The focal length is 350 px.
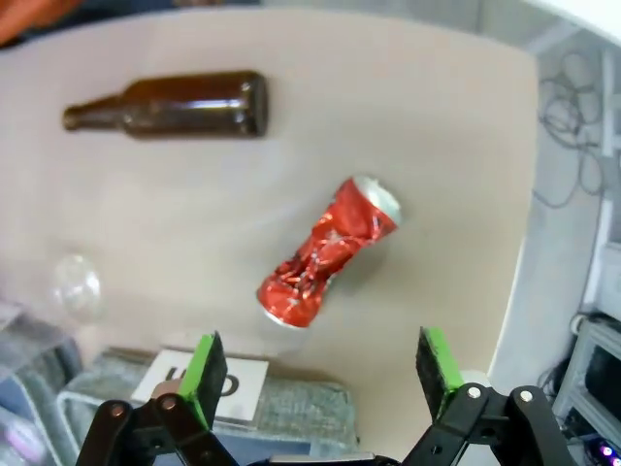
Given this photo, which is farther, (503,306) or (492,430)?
(503,306)

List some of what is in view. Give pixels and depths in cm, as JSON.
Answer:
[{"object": "red can", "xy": [327, 254], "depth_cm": 25.3}, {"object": "bench", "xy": [146, 214], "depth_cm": 30.5}, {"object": "grey basket", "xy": [291, 414], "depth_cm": 26.2}, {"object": "brown bottle", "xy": [170, 105], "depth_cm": 24.3}]

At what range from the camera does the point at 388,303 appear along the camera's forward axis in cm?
30.3

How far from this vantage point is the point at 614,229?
1003 millimetres

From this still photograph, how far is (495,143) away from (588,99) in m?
1.253

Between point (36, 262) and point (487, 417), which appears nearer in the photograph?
point (487, 417)

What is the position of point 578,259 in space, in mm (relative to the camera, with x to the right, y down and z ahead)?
(1021, 74, 1080)

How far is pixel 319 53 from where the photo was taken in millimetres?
272

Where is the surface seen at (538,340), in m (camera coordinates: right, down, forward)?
(0.876, 0.386, 1.136)

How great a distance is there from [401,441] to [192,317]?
0.251 metres

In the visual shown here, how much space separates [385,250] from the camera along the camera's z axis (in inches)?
11.63

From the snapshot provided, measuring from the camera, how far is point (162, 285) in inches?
12.44

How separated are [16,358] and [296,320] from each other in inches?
12.05

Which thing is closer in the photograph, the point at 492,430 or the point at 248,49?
the point at 492,430

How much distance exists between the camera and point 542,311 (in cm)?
111.9

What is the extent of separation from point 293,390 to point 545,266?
3.914ft

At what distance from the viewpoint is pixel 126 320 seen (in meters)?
0.326

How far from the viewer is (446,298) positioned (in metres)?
0.298
